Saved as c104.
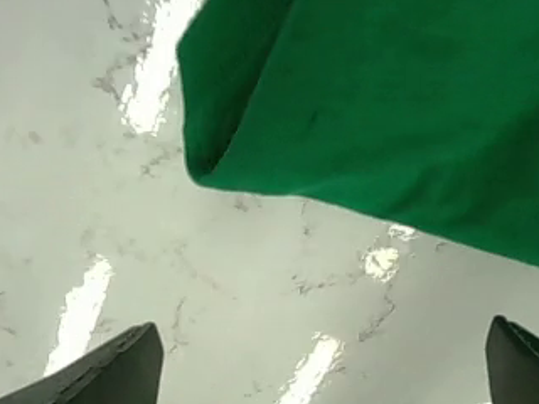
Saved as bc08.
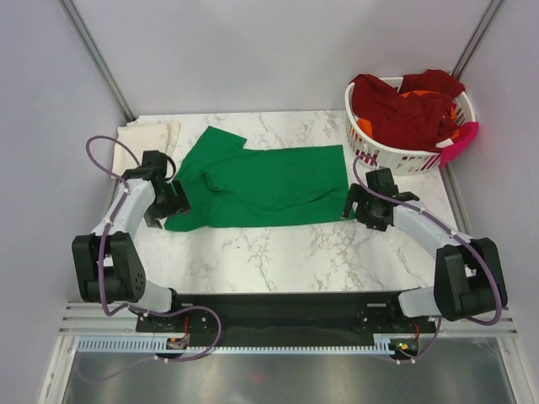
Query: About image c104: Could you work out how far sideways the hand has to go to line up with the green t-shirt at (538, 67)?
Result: right 60 millimeters
